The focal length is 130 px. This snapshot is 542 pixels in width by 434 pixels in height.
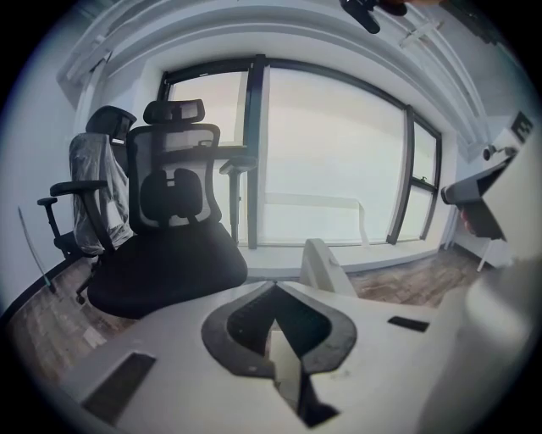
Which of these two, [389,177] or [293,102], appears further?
[389,177]

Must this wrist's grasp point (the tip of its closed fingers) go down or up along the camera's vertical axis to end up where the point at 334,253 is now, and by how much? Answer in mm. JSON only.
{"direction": "down", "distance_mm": 278}

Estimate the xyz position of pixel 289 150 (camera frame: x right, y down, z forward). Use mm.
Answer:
(141, -572, 994)

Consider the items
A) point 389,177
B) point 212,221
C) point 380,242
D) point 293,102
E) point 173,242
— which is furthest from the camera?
point 380,242

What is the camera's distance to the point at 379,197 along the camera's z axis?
1.152 meters

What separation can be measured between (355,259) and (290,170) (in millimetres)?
980

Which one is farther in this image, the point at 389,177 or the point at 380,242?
the point at 380,242

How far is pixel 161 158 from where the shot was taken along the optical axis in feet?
1.635

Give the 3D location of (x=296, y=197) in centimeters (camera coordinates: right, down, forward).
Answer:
(21.8, -19.2, 112.1)

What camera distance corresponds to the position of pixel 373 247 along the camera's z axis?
3.946 ft

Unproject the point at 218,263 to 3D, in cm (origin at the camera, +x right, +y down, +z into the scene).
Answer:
(-16.4, 13.7, 36.4)

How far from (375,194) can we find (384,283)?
0.888 meters

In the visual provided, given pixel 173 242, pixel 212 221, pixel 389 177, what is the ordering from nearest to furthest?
1. pixel 173 242
2. pixel 212 221
3. pixel 389 177

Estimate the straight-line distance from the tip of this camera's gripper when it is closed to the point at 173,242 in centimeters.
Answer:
53.7

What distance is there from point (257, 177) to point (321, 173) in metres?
0.563

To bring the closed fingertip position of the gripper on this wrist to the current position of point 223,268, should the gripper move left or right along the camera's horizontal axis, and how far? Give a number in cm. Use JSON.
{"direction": "left", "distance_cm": 15.1}

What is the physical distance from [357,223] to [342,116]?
1.077 metres

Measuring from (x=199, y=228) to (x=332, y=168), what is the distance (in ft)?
3.734

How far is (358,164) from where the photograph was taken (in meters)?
1.042

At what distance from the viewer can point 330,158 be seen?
102.3 centimetres

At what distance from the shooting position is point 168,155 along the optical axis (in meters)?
0.517

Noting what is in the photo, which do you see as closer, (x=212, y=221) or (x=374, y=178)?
(x=212, y=221)

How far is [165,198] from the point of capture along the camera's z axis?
538 millimetres

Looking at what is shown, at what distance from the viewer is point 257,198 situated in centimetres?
100.7

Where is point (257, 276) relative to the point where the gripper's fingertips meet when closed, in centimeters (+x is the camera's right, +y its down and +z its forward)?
(-12.4, 38.6, 80.0)

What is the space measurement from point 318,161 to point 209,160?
863 millimetres

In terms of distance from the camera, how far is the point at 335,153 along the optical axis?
100.7 cm
